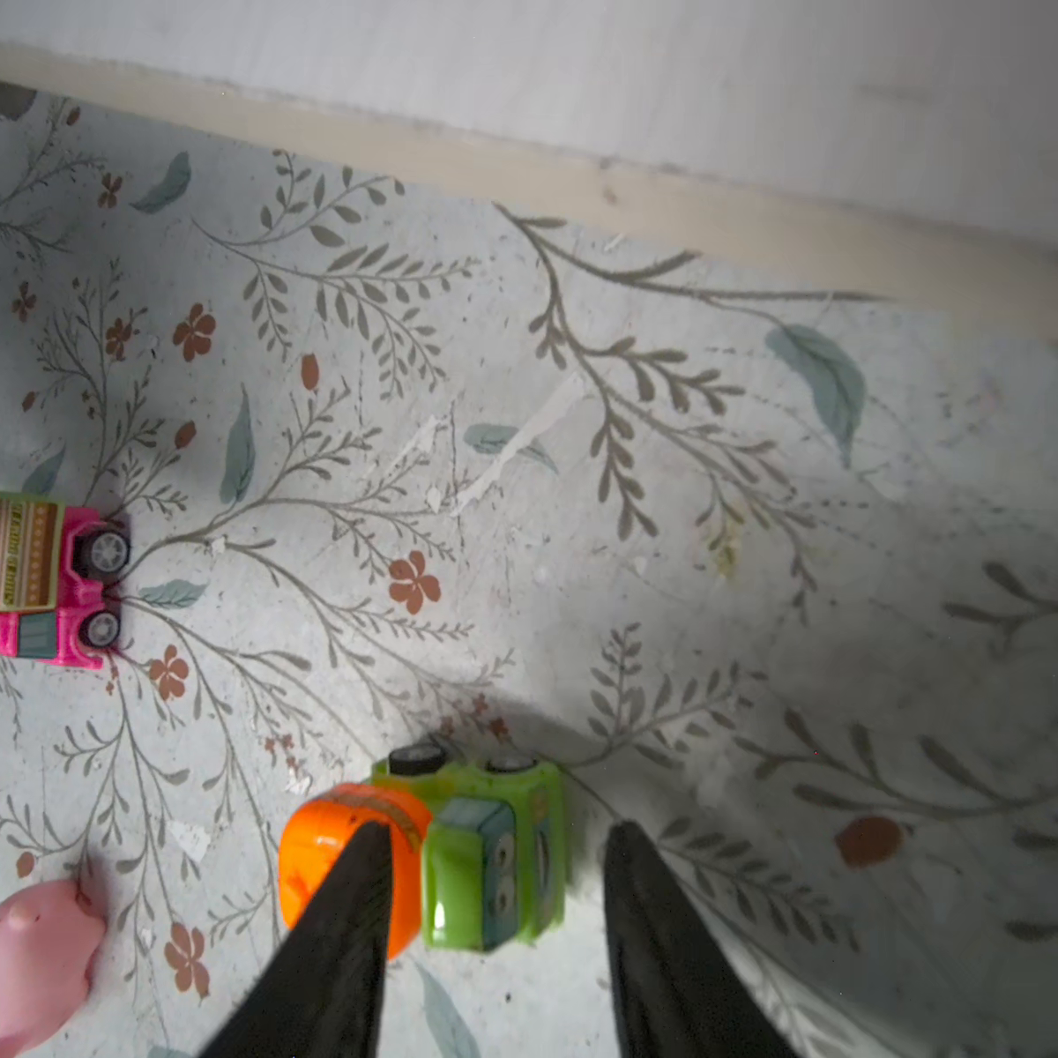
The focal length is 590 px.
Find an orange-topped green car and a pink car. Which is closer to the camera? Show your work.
Orange-topped green car: pixel (473, 821), depth ≈ 10.5 cm
Pink car: pixel (39, 548), depth ≈ 16.6 cm
Comparison: 10.5 < 16.6
Answer: orange-topped green car
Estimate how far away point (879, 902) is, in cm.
10.3
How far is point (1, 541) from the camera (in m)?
0.161
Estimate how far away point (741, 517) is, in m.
0.116
